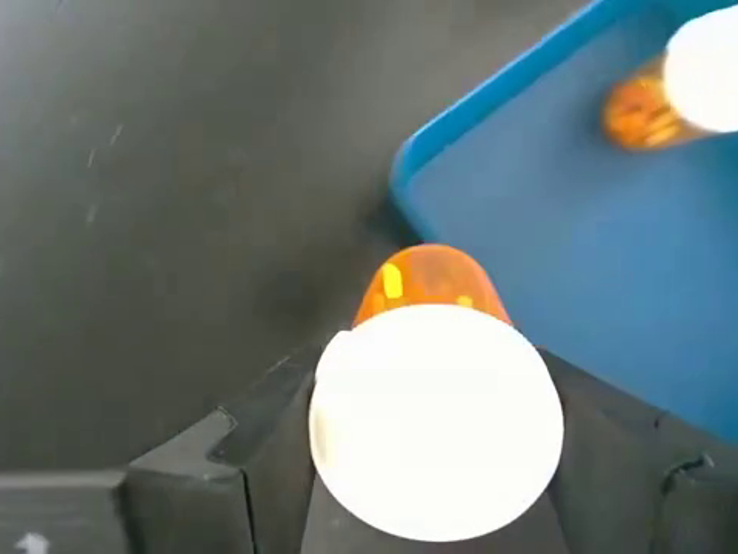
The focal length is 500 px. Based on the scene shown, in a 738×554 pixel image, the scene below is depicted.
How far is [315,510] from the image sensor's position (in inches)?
10.49

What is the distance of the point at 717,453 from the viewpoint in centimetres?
6.0

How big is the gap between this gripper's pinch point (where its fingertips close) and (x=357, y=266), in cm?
15.0

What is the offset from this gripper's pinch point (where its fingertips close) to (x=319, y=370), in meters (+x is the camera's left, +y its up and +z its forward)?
(0.021, 0.003, -0.019)

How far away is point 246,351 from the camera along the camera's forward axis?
257 millimetres

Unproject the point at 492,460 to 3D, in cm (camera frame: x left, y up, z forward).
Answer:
(-2.1, -3.2, 8.5)

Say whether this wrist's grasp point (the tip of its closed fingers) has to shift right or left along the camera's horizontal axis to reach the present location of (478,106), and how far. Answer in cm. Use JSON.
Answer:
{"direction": "right", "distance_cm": 3.5}

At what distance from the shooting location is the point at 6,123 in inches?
9.48

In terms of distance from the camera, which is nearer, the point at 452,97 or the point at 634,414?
the point at 634,414

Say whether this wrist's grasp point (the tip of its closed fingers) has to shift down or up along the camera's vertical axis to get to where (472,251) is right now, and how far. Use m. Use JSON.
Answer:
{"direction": "up", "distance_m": 0.033}

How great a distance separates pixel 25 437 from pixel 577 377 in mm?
280

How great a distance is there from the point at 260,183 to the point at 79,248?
95 millimetres

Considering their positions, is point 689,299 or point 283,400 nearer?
point 283,400

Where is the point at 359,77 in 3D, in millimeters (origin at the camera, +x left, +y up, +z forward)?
(5, 98, 247)

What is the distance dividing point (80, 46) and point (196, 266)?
117 millimetres

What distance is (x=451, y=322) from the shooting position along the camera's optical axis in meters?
0.084

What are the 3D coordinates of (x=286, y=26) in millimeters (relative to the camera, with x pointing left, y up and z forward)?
(40, 121, 243)

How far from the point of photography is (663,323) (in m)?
0.265

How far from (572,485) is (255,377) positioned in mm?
200

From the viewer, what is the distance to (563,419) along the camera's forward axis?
0.278 feet

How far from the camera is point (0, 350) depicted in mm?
251

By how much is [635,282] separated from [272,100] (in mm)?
210

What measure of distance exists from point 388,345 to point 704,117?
0.177 m

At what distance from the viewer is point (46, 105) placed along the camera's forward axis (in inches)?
9.48
